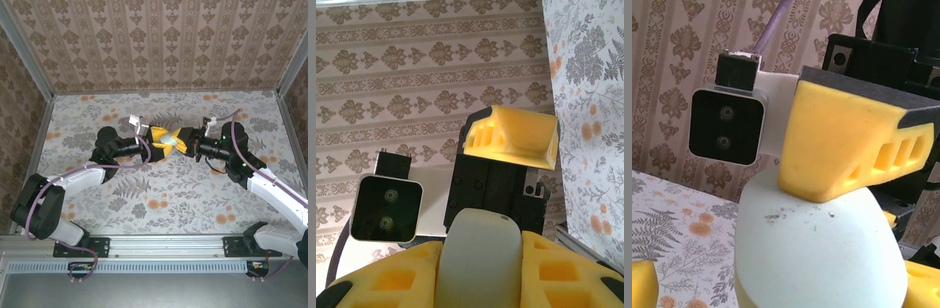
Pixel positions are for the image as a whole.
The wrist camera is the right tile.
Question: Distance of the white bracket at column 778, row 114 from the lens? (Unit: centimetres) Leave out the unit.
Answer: 18.7

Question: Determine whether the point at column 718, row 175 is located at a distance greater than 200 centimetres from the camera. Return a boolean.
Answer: false

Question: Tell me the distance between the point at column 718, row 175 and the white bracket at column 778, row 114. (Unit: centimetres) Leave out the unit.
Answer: 57.2

